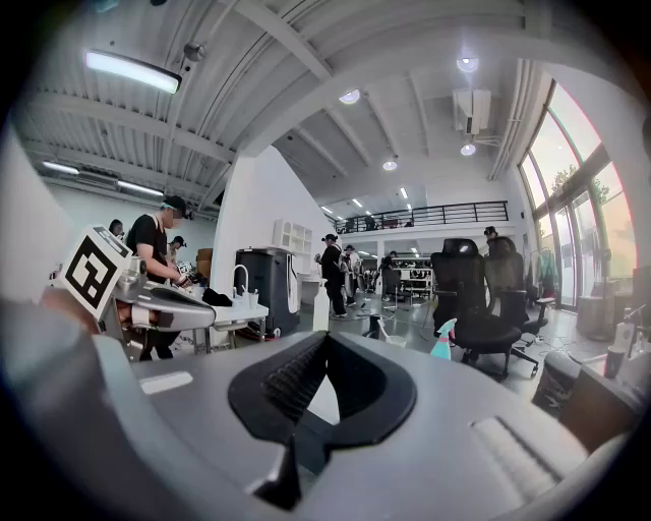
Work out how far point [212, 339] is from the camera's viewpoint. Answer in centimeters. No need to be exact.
Somewhere near 144 cm.

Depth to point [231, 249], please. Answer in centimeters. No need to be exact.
168 cm.

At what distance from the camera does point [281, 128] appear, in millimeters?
1354 mm or so.

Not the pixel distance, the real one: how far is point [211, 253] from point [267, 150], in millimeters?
That's roughly 2436 mm.

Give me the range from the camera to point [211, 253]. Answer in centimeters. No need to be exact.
Around 209 cm.

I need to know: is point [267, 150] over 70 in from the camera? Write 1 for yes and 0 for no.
1

